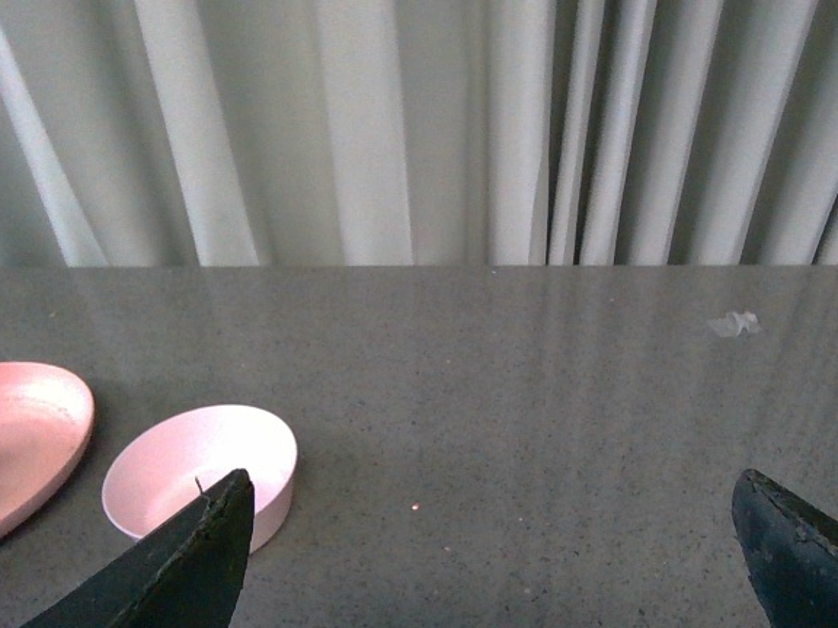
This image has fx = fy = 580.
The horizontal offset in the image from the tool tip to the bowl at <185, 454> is 20 centimetres left.
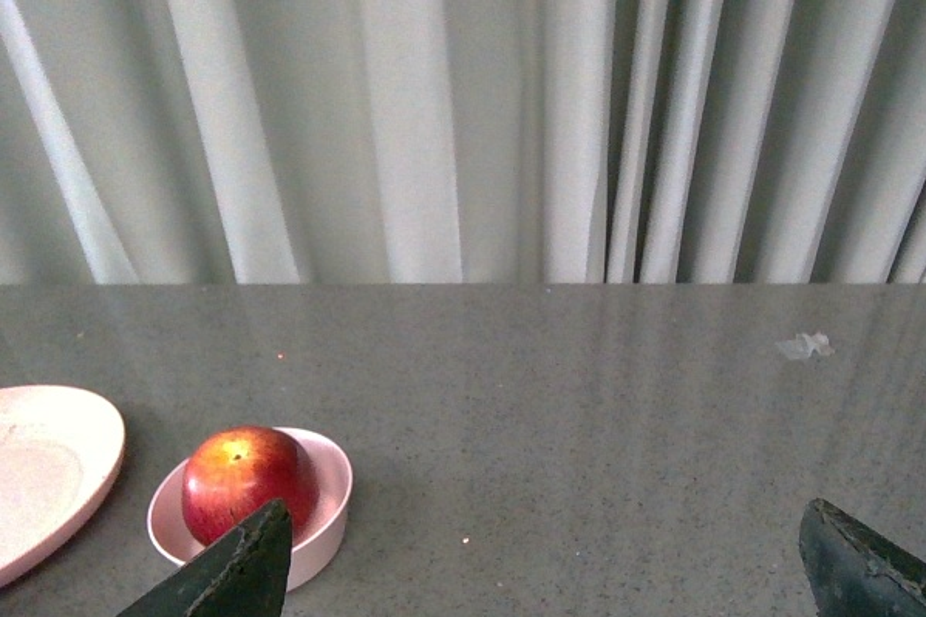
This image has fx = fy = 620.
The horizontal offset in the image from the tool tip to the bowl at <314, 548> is 12 centimetres left.
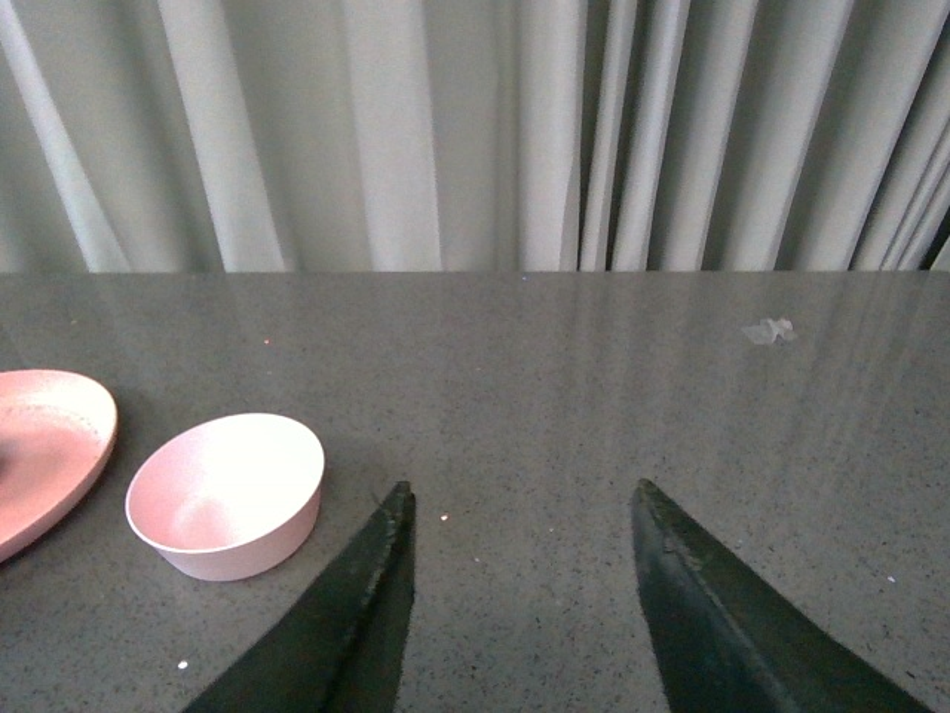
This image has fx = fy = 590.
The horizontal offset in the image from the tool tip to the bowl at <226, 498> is 18 centimetres left.
